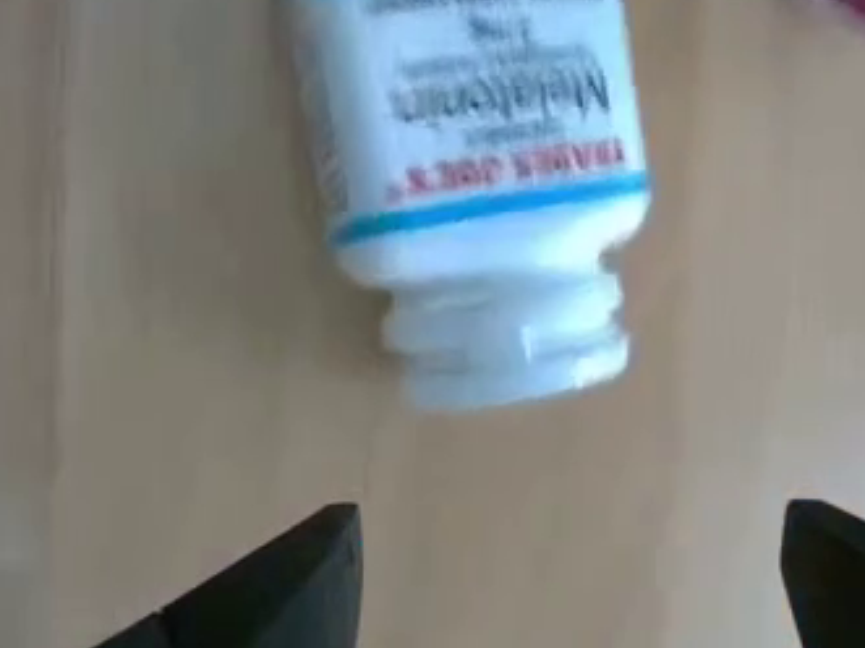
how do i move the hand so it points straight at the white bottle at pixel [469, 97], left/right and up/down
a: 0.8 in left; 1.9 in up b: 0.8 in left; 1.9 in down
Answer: a: 0.8 in left; 1.9 in up
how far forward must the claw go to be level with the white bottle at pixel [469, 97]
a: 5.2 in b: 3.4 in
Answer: a: 5.2 in
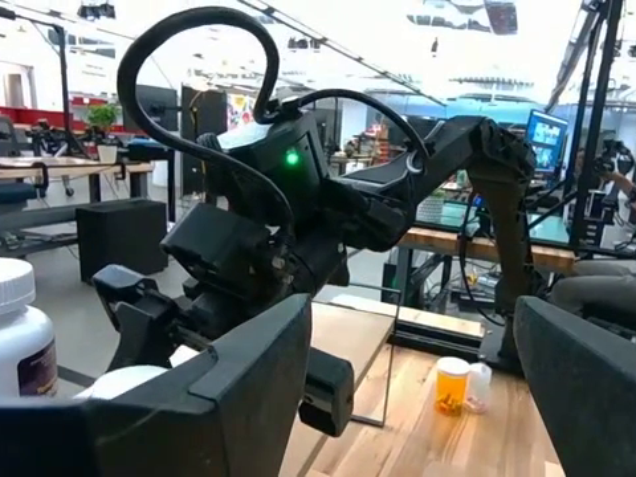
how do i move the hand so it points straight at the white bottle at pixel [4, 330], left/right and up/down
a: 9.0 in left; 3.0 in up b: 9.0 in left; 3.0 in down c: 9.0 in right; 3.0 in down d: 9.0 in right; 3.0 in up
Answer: b: 9.0 in left; 3.0 in down
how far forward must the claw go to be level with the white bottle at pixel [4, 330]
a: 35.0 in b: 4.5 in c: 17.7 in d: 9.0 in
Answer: b: 4.5 in
